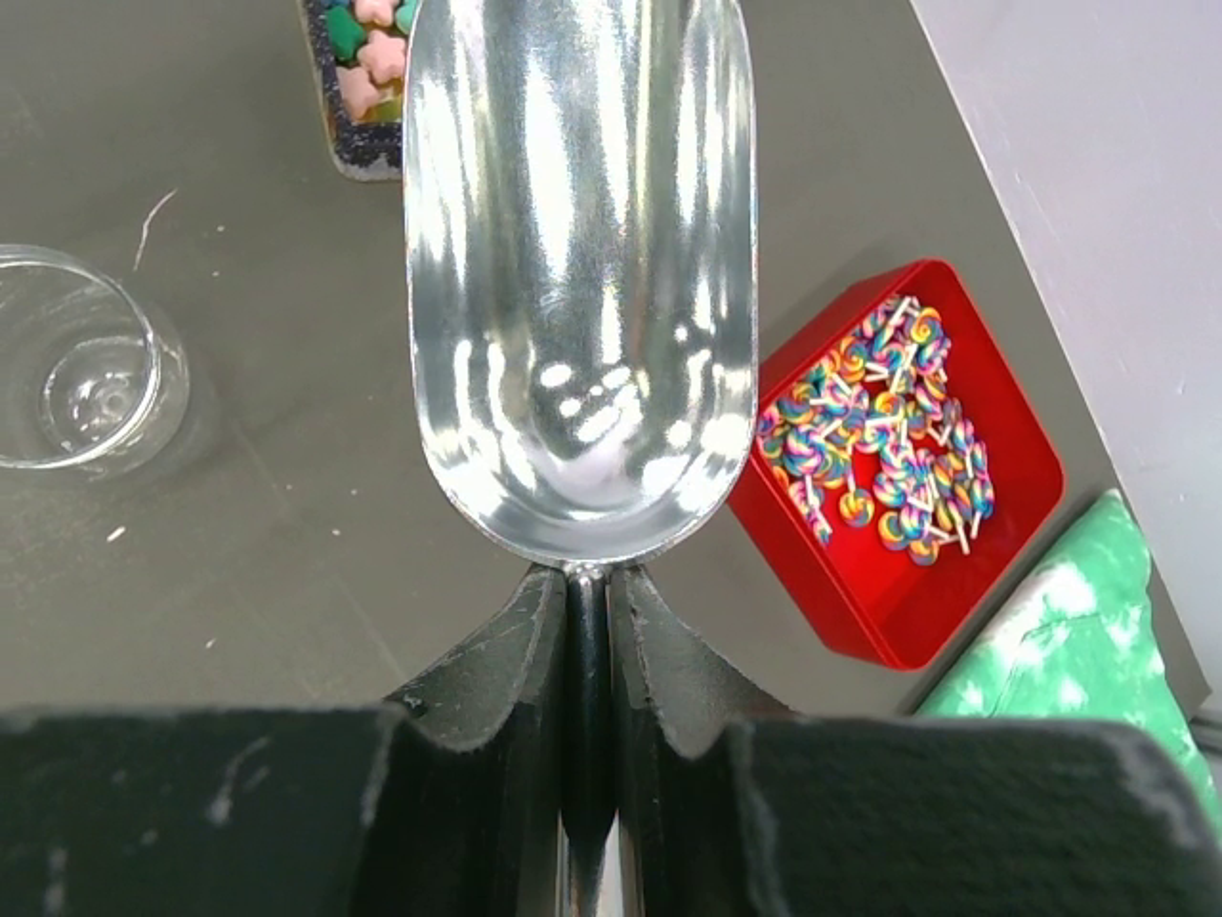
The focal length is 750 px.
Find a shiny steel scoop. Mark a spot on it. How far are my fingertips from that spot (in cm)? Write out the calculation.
Where the fingertips would meet: pixel (592, 566), depth ≈ 14.9 cm
Shiny steel scoop: pixel (579, 132), depth ≈ 11.7 cm
Ahead = object depth - fingertip depth = 11.7 - 14.9 = -3.2 cm
Right of the fingertips ≈ -0.1 cm
Down from the fingertips ≈ -7.2 cm
Total distance = √(ahead² + right² + down²) = √((-3.2)² + (-0.1)² + (-7.2)²) = 7.9 cm
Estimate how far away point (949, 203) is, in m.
0.53
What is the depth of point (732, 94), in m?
0.12
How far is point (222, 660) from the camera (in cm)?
33.4
